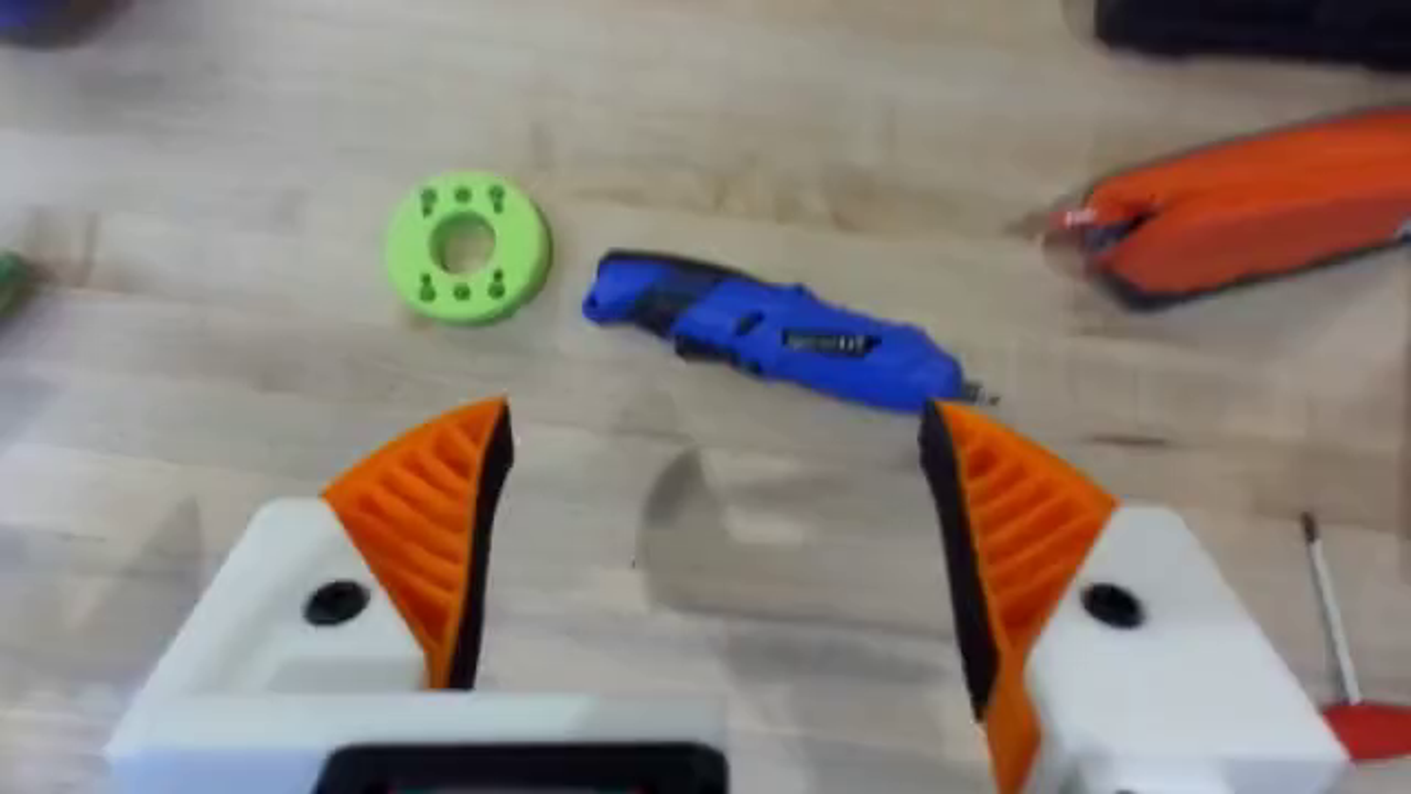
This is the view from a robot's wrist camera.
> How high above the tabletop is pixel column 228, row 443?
Approx. 0 mm.
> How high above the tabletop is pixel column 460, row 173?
Approx. 20 mm.
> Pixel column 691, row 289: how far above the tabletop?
Approx. 37 mm.
